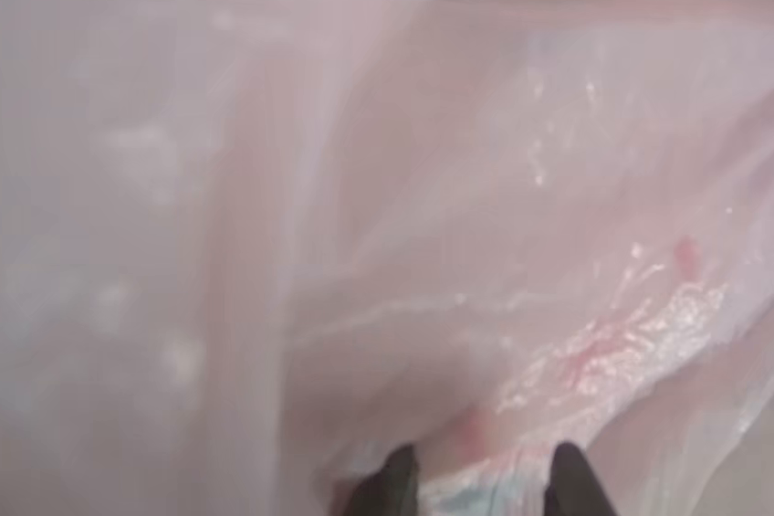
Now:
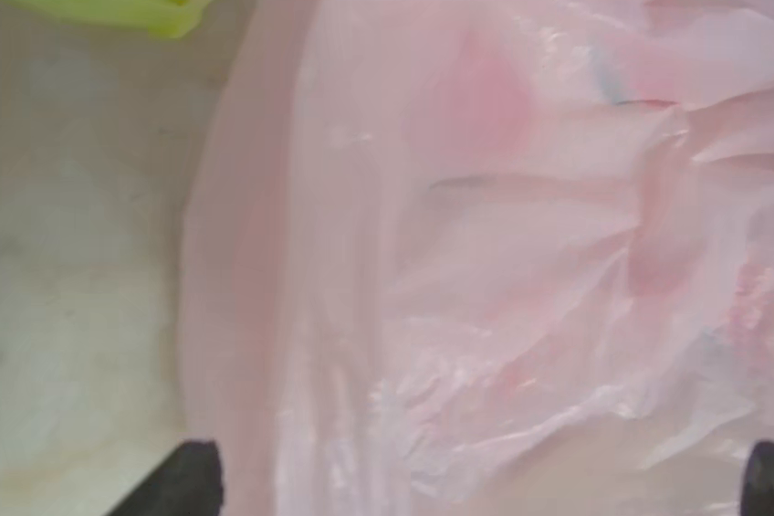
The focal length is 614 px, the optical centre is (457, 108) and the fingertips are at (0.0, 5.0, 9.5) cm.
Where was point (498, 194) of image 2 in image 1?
[623, 5]
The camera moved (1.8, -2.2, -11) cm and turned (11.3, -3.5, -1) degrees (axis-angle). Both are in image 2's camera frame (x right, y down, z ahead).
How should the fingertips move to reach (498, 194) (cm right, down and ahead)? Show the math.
In image 1: (623, 5)
Lens distortion: small
Without the rotation = (623, 5) rotated by (-11.3, 3.5, 1) degrees = (662, 130)
Disparity in x = 662 - 498 = 164 px
Pixels from centre = 662 - 457 = 205 px
Depth = (focal length · move right - pixels from centre · move ahead) / disparity = (614 · 1.8 - 205 · (-11)) / 164 = (1105.2 - (-2255)) / 164 = 3360.2 / 164 = 20.5 cm
Right of the camera ≈ 1.4 cm
Down from the camera ≈ 2.7 cm
Offset = (right, down, depth) - fingertips = (1.4, 2.7, 20.5) - (0.0, 5.0, 9.5) = (1.4, -2.3, 11.0) cm
Between the fingers? no
